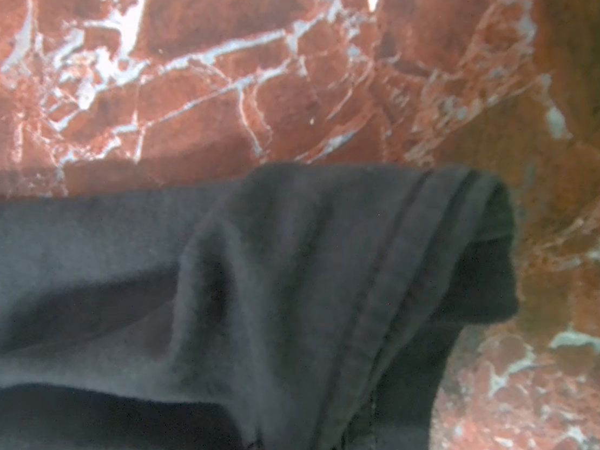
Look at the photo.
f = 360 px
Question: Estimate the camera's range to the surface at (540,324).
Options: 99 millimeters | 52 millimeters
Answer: 99 millimeters

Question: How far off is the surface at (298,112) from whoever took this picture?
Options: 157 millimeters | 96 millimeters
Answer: 96 millimeters

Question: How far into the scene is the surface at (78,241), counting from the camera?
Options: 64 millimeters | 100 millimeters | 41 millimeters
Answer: 100 millimeters

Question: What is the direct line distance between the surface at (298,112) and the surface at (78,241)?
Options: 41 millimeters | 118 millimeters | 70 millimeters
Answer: 70 millimeters

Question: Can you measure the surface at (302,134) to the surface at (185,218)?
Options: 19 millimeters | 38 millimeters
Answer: 38 millimeters

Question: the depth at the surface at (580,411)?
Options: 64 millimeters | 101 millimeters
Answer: 101 millimeters

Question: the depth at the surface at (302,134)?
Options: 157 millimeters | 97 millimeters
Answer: 97 millimeters

